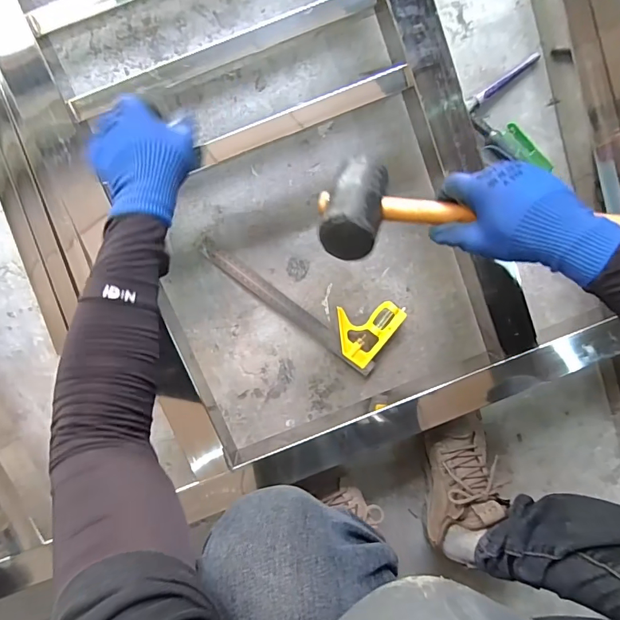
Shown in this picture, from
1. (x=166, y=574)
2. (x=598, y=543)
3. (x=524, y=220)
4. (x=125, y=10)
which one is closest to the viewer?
(x=166, y=574)

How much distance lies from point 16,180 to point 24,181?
11 millimetres

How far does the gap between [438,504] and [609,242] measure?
0.423m

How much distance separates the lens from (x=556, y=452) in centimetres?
68.2

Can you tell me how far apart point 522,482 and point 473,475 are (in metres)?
0.161

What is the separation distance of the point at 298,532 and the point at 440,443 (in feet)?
1.212

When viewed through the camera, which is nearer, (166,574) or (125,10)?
(166,574)

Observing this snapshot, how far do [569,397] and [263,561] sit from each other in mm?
589

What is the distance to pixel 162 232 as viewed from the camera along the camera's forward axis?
0.412 meters

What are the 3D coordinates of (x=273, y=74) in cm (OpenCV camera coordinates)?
(-4.9, -31.4, 56.7)

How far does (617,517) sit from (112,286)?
0.593m

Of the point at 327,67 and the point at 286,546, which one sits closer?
the point at 286,546

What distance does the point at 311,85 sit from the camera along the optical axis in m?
0.570

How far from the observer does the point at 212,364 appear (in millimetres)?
624

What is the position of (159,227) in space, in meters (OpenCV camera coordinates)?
(-0.145, -0.079, 0.410)

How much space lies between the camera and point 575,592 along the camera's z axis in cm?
48.2

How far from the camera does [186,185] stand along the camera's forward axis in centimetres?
58.4

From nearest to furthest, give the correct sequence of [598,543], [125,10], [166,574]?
[166,574]
[598,543]
[125,10]

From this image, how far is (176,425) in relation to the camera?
1.808ft

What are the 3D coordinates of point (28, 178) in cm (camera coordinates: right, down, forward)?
(-36.2, -17.0, 54.9)

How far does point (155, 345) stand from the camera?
1.330ft

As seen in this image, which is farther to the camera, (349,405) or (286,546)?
(349,405)

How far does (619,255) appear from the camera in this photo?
34.2cm
